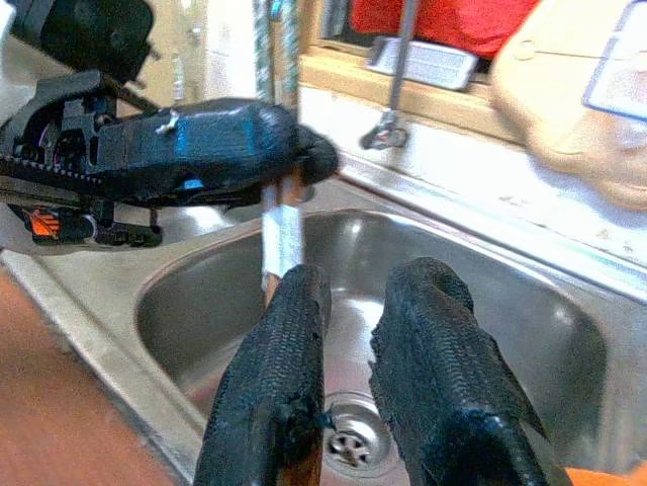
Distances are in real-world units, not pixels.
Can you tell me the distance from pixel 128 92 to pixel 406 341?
0.450 feet

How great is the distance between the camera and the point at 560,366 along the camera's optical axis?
41.7 cm

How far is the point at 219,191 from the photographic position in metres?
0.131

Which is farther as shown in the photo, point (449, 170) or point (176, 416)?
point (449, 170)

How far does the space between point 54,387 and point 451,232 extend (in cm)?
43.9

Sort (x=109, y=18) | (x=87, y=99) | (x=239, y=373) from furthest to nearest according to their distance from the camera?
(x=109, y=18) → (x=87, y=99) → (x=239, y=373)

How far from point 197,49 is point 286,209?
2.612 ft

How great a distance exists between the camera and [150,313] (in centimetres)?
33.6

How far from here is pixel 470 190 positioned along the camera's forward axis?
1.864 ft

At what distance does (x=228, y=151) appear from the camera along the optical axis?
4.60 inches

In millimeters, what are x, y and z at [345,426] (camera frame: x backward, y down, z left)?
(-449, 206, -23)

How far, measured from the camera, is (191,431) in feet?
0.728

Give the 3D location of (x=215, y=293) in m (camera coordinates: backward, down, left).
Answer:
(-0.427, 0.055, 0.114)

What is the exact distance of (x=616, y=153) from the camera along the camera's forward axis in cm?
43.5

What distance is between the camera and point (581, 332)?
401mm

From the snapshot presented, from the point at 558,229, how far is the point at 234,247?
1.306 feet

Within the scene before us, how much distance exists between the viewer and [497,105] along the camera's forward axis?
1.712 ft

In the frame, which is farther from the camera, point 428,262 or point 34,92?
point 34,92

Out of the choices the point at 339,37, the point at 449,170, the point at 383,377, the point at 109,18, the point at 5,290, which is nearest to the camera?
the point at 383,377

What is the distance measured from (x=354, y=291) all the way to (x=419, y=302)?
1.654ft

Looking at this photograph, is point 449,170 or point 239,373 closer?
point 239,373

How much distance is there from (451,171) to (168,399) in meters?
0.477

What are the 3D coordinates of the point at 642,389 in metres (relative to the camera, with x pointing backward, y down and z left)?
(-0.320, 0.117, -0.251)
